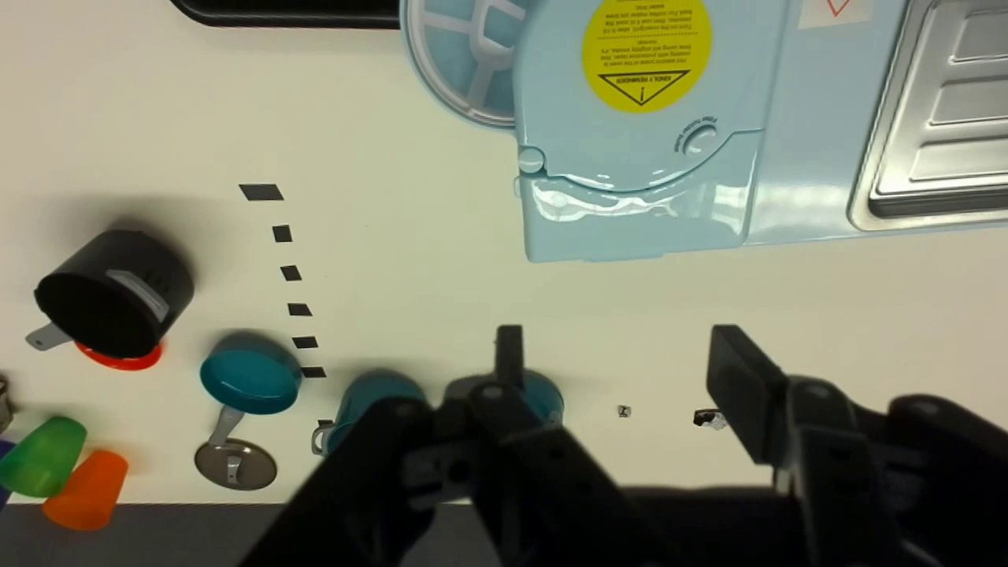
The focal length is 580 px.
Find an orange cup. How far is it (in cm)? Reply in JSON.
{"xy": [86, 489], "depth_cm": 79.2}
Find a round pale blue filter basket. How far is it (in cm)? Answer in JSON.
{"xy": [465, 70], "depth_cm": 34.3}
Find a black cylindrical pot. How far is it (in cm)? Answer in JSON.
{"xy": [115, 296], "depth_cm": 53.6}
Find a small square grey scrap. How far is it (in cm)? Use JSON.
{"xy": [623, 411], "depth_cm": 77.4}
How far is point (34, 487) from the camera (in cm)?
73.5
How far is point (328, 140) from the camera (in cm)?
55.1
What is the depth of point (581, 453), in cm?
9.7
